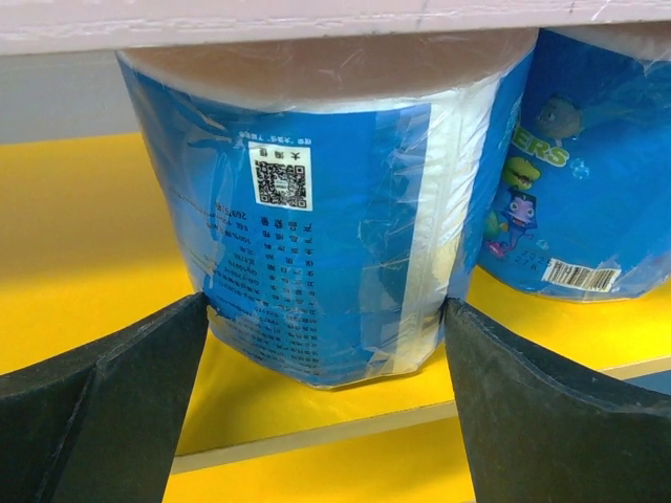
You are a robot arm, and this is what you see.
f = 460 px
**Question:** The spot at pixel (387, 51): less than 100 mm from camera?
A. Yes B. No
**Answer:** A

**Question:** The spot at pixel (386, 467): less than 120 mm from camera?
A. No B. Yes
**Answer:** A

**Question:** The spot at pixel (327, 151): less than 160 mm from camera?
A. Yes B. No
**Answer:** A

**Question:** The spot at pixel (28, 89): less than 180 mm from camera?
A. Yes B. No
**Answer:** B

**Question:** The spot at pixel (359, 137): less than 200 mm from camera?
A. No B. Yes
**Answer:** B

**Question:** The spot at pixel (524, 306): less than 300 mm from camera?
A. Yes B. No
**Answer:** A

